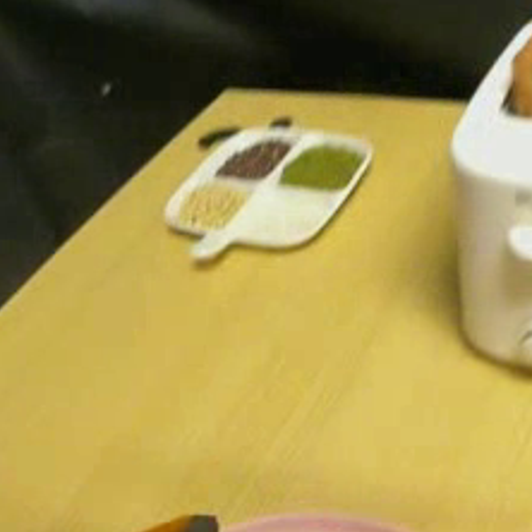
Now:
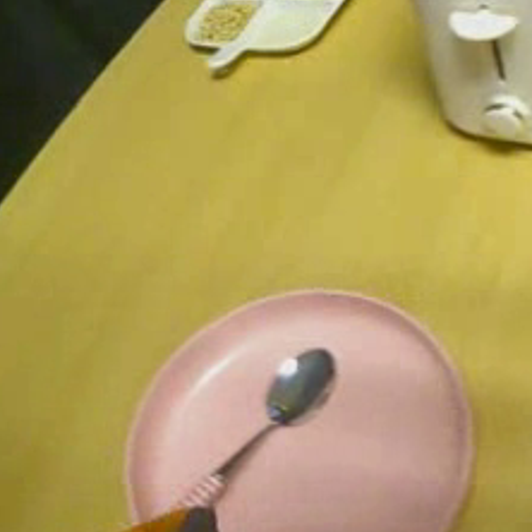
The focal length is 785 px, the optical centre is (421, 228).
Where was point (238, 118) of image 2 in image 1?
[224, 315]
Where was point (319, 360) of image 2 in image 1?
out of view
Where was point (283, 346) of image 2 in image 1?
out of view
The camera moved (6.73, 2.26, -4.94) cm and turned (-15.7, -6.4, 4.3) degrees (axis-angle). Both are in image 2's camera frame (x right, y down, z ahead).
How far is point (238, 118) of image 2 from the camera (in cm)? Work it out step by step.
In image 1: (224, 315)
Lens distortion: too large to triangulate
Depth ≈ 61.7 cm
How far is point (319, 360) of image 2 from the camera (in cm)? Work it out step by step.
In image 1: out of view, so can't triangulate
Depth ≈ 43.3 cm
